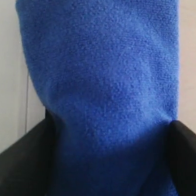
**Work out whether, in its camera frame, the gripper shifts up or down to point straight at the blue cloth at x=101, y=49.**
Up

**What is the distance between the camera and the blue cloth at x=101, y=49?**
Approximately 106 mm

